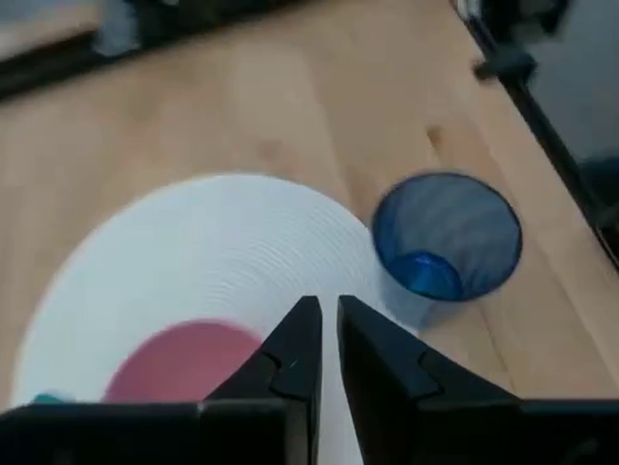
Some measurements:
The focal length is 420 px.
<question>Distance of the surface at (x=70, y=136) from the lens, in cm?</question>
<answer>48.9 cm</answer>
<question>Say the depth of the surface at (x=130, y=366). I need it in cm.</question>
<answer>28.5 cm</answer>
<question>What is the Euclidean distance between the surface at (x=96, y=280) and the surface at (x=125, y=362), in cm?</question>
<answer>14.6 cm</answer>
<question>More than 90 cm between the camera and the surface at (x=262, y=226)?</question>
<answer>No</answer>
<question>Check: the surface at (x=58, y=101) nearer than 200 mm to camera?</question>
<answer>No</answer>
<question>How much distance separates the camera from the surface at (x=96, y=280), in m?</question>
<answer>0.397 m</answer>
